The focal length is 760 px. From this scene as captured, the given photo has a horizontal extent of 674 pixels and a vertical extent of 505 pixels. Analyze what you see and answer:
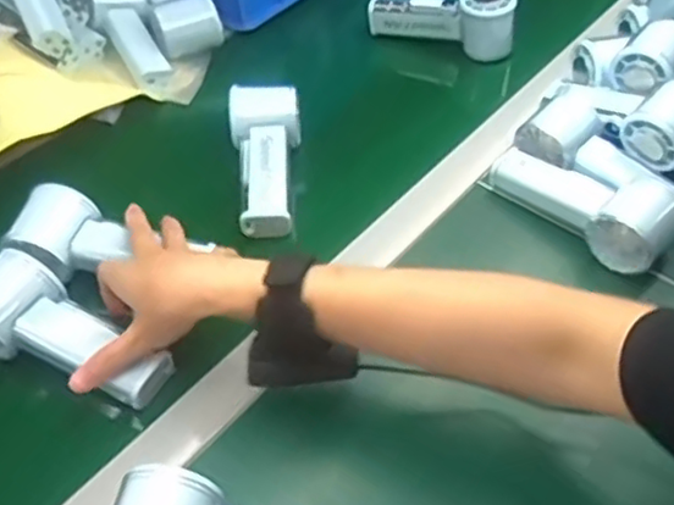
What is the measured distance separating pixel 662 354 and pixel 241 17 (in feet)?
2.046

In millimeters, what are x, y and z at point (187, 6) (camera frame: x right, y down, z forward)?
(-150, -250, 775)

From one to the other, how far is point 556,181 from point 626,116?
0.298 ft

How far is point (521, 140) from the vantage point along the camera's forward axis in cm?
63.4

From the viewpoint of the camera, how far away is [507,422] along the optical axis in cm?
52.2

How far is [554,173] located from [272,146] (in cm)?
24.0

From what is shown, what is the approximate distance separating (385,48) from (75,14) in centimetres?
32.4

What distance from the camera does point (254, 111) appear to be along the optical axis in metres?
0.671

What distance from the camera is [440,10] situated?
783 millimetres

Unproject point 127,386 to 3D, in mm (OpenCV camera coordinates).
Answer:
(-137, 88, 515)

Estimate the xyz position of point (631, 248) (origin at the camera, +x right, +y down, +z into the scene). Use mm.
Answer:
(222, -3, 552)

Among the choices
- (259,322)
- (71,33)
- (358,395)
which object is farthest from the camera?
(71,33)

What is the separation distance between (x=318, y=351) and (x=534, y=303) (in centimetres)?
14.2

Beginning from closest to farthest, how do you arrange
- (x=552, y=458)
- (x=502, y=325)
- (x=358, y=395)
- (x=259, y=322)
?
1. (x=502, y=325)
2. (x=259, y=322)
3. (x=552, y=458)
4. (x=358, y=395)

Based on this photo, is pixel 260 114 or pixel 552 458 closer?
pixel 552 458

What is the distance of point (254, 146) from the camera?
2.158 ft

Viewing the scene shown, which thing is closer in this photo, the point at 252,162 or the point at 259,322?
the point at 259,322

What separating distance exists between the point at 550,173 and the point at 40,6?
497 millimetres

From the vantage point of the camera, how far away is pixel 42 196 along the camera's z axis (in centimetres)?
59.6

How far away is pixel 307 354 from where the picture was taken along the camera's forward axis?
47.8 cm

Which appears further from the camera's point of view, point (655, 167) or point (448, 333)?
point (655, 167)

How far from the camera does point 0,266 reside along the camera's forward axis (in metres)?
0.546

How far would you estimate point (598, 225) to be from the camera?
0.569 m
